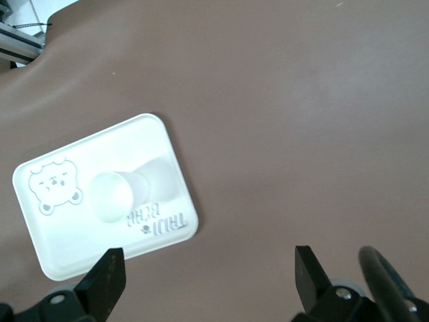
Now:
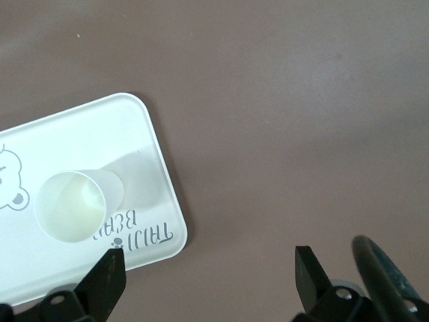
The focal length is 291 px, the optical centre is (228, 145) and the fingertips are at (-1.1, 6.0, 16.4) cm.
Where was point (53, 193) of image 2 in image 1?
[98, 189]
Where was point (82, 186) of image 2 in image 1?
[118, 184]
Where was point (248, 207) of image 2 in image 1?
[247, 200]
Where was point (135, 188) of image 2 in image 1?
[157, 186]
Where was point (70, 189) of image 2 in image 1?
[109, 186]
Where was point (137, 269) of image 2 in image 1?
[160, 250]
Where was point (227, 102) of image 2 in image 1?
[224, 116]
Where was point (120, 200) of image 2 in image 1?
[146, 195]
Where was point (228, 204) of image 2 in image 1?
[230, 197]
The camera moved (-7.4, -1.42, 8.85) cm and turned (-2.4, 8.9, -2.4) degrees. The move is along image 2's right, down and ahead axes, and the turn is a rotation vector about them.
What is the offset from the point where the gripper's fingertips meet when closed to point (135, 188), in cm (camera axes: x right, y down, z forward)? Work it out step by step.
In image 1: (157, 186)
Lens distortion: small
Without the rotation = (157, 186) rotated by (2.4, -8.9, 2.4) degrees = (106, 171)
Shift in x = 106 - 135 = -29 px
Pixels from centre = 106 - 228 = -122 px
Depth = (focal length * move right - pixels from centre * move ahead) / shift = (291 * (-7.4) - (-122) * 8.85) / (-29) = (-2153.4 - (-1079.7)) / (-29) = -1073.7 / (-29) = 37.0 cm
Right of the camera = (x - centre x) * depth / focal length = (135 - 228) * 37.0 / 291 = -11.8 cm
Down from the camera = (y - centre y) * depth / focal length = (188 - 145) * 37.0 / 291 = 5.5 cm
From the fingertips = (right, down, depth) - fingertips = (-11.8, 5.5, 37.0) - (-1.1, 6.0, 16.4) = (-10.7, -0.5, 20.6) cm
Would the fingertips close on that exact spot? no
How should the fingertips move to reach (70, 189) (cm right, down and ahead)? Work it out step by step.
In image 1: (109, 186)
Lens distortion: small, but there's too little parallax to triangulate reliably
Estimated depth ≈ 34.7 cm
Right of the camera ≈ -19.1 cm
Down from the camera ≈ 5.3 cm
From the fingertips = (right, down, depth) - fingertips = (-19.1, 5.3, 34.7) - (-1.1, 6.0, 16.4) = (-18.0, -0.7, 18.3) cm
Would the fingertips close on that exact spot? no
